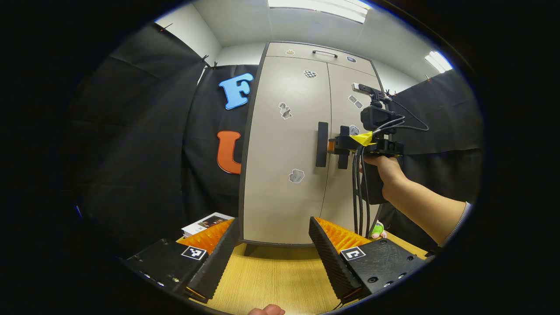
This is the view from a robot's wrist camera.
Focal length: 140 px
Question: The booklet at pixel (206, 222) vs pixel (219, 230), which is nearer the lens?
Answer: pixel (219, 230)

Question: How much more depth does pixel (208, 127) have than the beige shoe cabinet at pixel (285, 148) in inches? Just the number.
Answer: 16.8

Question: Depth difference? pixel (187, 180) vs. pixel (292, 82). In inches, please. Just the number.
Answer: 15.7

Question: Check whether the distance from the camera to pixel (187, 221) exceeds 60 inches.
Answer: No.

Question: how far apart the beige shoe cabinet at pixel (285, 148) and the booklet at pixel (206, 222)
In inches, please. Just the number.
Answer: 21.7

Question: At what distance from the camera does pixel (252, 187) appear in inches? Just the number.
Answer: 16.1

